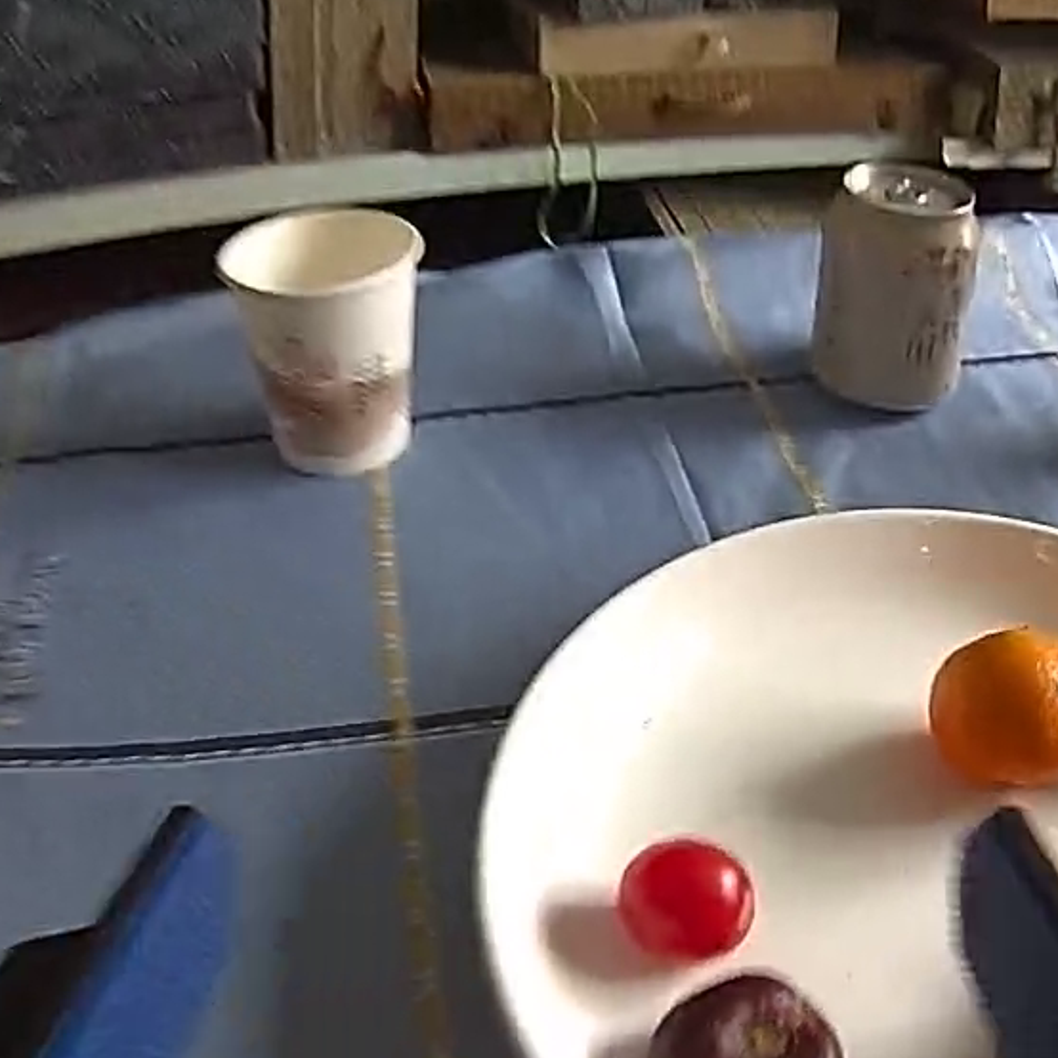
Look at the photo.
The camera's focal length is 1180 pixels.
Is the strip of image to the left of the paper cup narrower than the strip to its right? yes
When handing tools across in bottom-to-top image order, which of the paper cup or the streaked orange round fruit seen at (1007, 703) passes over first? the streaked orange round fruit
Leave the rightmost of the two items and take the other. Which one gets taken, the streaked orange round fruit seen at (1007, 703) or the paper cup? the paper cup
